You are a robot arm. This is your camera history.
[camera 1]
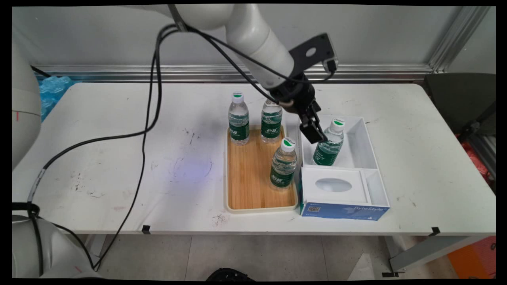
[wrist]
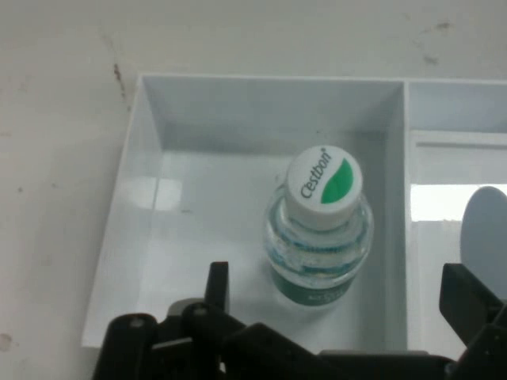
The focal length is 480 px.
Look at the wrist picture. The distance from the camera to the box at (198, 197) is 16 inches.
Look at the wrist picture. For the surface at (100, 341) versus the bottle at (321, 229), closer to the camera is the bottle at (321, 229).
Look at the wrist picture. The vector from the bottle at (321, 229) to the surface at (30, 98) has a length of 14 inches.
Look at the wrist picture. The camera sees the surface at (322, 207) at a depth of 8 inches.
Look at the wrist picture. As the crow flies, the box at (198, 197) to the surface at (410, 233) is 7 inches.
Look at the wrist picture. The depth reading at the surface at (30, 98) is 18 inches.
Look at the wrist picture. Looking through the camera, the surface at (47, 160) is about 17 inches away.
